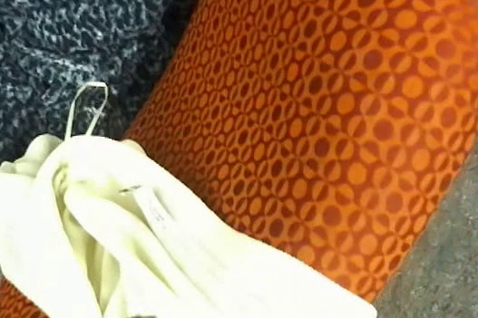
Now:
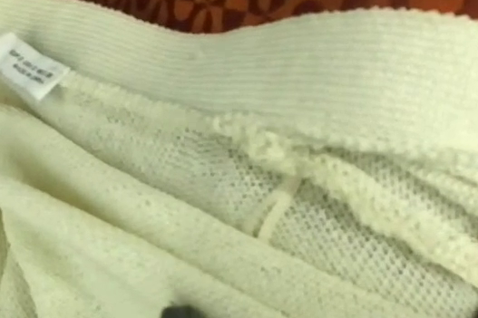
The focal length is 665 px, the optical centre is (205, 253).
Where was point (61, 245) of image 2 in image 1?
[150, 290]
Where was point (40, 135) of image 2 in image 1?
[153, 241]
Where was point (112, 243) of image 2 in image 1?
[172, 297]
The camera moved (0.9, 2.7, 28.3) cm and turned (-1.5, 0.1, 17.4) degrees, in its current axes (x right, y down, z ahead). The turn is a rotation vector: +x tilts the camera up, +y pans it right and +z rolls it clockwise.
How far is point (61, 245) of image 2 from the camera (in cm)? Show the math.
In image 1: (150, 290)
Lens distortion: small
With the camera's turn undone = (150, 290) rotated by (1.5, -0.1, -17.4) degrees = (160, 288)
Shift in x = 160 − 61 = 99 px
Pixels from centre = 160 − 205 = -45 px
Depth = (focal length × move right − pixels from centre × move ahead) ÷ shift = (665 × 0.9 − (-45) × 28.3) ÷ 99 = (598.5 − (-1273.5)) ÷ 99 = 1872 ÷ 99 = 18.9 cm
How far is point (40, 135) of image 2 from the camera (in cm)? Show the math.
In image 1: (153, 241)
Lens distortion: small
With the camera's turn undone = (153, 241) rotated by (1.5, -0.1, -17.4) degrees = (148, 240)
Shift in x = 148 − 40 = 108 px
Pixels from centre = 148 − 205 = -57 px
Depth = (focal length × move right − pixels from centre × move ahead) ÷ shift = (665 × 0.9 − (-57) × 28.3) ÷ 108 = (598.5 − (-1613.1)) ÷ 108 = 2211.6 ÷ 108 = 20.5 cm
